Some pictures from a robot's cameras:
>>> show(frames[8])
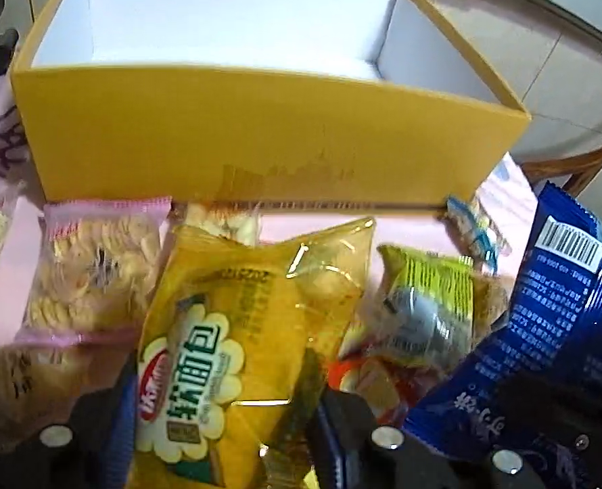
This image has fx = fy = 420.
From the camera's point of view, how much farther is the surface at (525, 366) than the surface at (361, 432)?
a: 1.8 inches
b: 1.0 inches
a
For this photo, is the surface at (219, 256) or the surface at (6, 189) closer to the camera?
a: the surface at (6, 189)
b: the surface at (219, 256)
b
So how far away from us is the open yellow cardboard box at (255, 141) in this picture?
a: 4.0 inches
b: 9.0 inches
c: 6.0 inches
b
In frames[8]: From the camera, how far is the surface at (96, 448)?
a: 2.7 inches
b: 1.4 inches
a
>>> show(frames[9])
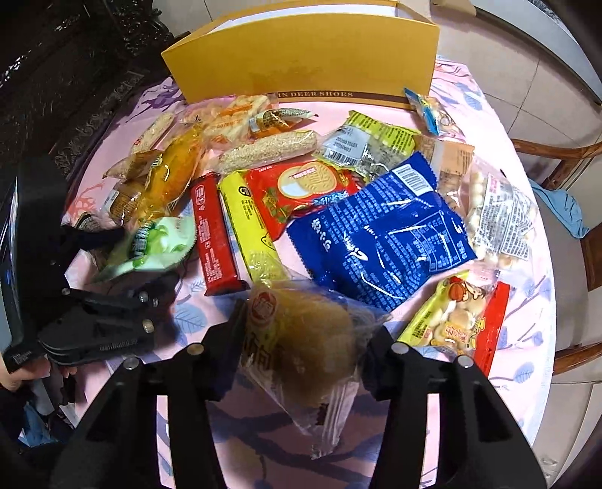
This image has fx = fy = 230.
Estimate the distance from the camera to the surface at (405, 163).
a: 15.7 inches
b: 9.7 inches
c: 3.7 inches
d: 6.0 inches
d
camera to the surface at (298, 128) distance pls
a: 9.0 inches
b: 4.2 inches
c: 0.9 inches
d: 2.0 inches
a
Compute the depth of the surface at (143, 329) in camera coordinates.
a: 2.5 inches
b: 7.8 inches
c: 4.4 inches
c
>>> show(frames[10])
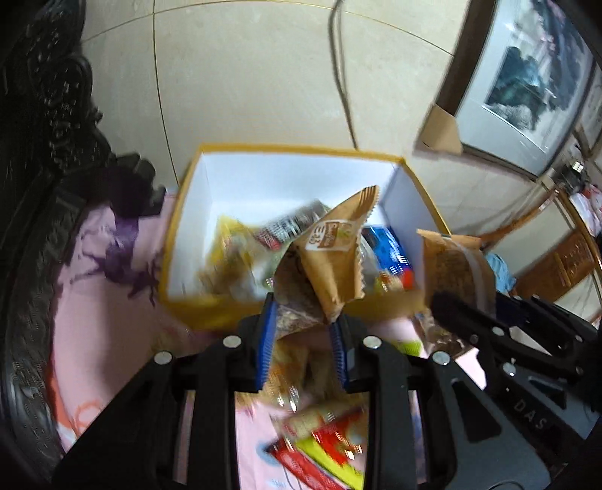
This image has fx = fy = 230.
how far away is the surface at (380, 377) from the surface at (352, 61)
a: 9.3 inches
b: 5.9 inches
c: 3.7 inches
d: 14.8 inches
d
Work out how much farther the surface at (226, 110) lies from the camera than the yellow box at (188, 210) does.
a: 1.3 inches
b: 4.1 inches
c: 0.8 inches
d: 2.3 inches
d
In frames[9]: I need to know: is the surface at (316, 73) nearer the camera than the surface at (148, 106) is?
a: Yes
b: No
a
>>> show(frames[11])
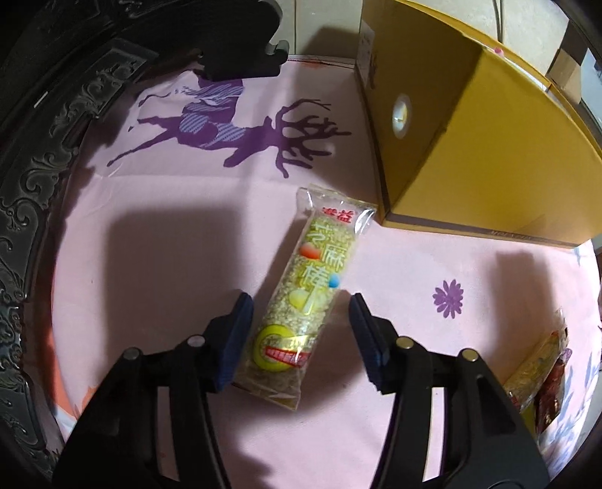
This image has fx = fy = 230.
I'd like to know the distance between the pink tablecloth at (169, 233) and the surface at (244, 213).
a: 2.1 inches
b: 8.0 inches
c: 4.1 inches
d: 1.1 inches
a
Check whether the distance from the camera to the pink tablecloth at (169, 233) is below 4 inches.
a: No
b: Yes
a
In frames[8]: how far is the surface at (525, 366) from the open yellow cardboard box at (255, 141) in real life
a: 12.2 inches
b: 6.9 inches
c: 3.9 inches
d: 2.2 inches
b
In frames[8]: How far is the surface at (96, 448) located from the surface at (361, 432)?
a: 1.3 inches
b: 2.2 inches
b
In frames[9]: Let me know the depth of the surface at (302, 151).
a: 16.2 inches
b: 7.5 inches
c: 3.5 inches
b
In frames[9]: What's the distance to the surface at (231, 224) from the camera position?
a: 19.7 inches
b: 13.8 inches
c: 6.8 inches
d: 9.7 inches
c
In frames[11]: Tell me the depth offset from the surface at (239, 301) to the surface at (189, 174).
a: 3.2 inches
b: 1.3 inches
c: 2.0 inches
c
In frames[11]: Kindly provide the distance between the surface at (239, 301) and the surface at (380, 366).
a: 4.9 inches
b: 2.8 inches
b
